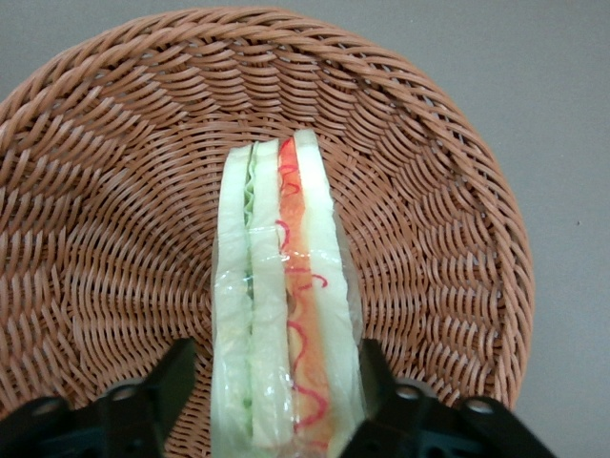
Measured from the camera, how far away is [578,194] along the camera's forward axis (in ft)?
0.772

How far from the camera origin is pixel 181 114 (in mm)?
202

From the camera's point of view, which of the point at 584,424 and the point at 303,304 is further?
the point at 584,424

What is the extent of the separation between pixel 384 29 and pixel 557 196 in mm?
151

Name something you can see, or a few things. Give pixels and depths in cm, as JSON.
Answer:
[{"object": "sandwich", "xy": [286, 286], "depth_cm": 13.4}, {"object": "reddish-brown wicker basket", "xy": [96, 191], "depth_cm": 21.1}]

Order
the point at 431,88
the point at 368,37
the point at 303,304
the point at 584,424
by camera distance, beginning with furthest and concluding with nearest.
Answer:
the point at 584,424 → the point at 368,37 → the point at 431,88 → the point at 303,304

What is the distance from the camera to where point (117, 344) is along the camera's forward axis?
0.221 m

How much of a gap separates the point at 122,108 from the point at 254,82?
0.069 meters

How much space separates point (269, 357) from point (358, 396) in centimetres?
3.1

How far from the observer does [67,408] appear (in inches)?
4.18

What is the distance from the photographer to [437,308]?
0.218 metres

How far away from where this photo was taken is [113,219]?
0.213 metres

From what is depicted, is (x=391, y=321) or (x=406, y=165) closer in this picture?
(x=406, y=165)

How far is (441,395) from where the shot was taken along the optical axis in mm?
208

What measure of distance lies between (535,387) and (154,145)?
0.289 m

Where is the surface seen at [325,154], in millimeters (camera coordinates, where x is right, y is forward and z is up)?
(10, 211, 46)

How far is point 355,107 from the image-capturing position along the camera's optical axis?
0.187m

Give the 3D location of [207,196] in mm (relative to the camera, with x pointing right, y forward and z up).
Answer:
(-58, 214, 22)
